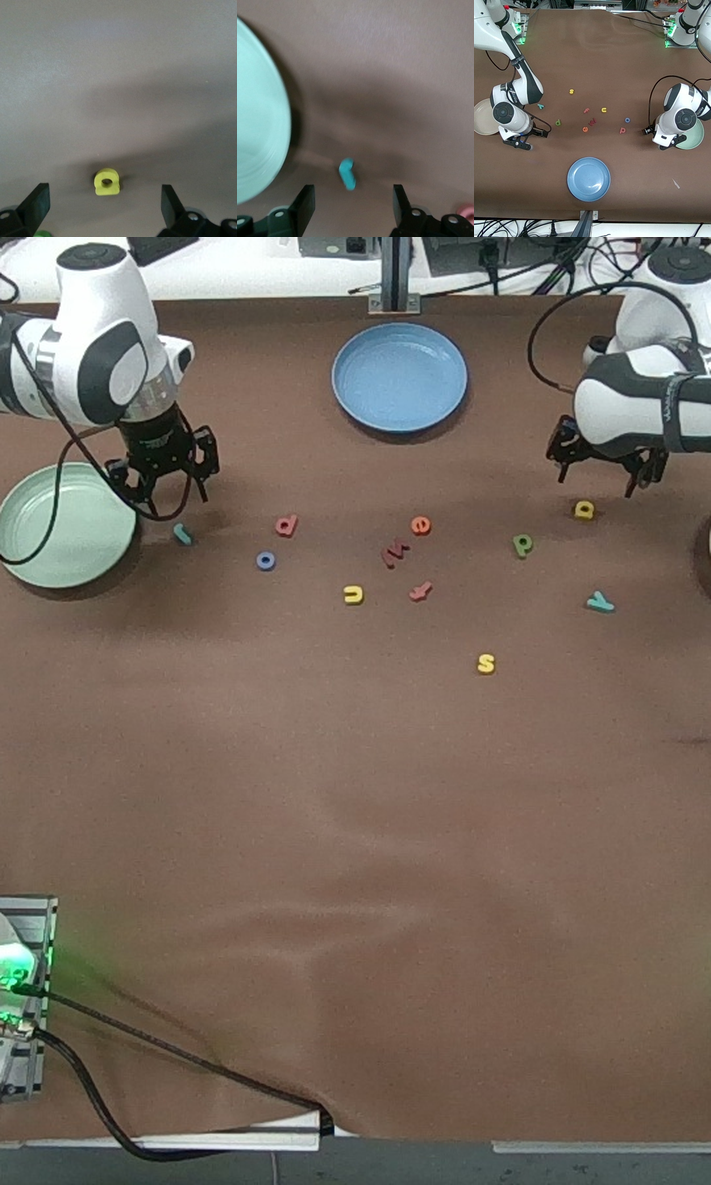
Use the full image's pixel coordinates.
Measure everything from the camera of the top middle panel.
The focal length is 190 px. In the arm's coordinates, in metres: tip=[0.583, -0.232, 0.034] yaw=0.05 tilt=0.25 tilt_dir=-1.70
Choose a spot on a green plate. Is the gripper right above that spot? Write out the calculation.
Green plate: at (240, 123)
Where the gripper would land: (357, 167)
Gap right in the picture: about -0.113 m
Gap up in the picture: about 0.052 m
Picture right, in the arm's axes = (cos(yaw), sin(yaw)) = (cos(0.05), sin(0.05)) = (0.999, 0.050)
Picture up, in the arm's axes = (-sin(yaw), cos(yaw)) = (-0.050, 0.999)
Move = gap right * picture right + gap up * picture up = -0.113 * (0.999, 0.050) + 0.052 * (-0.050, 0.999) = (-0.115, 0.046) m
Goal = tip + move = (0.583, -0.232) + (-0.115, 0.046) = (0.468, -0.186) m
Distance to move = sqrt((-0.115)^2 + 0.046^2) = 0.124 m
Lined up (within 0.02 m)? 0.124 >= 0.02, so no
